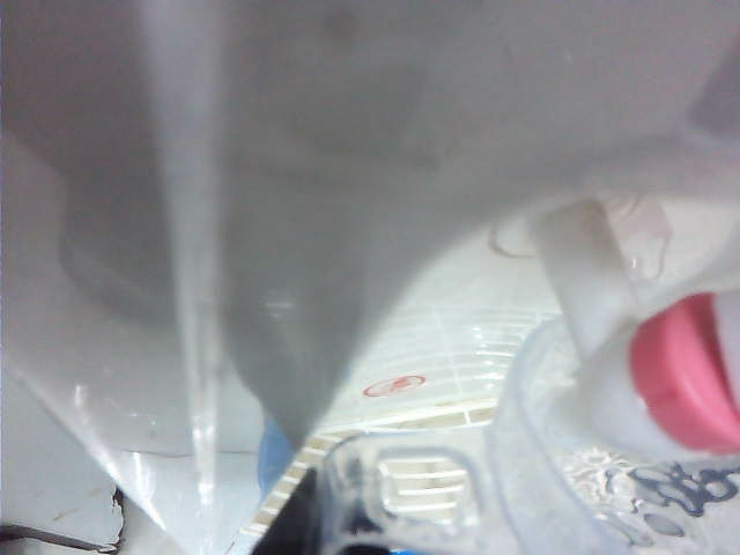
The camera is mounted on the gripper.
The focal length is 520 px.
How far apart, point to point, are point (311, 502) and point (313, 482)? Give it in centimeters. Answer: 0.4
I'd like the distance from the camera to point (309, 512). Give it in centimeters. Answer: 8.3
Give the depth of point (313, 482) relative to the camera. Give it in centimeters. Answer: 8.9
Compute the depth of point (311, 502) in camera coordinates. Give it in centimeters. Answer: 8.5
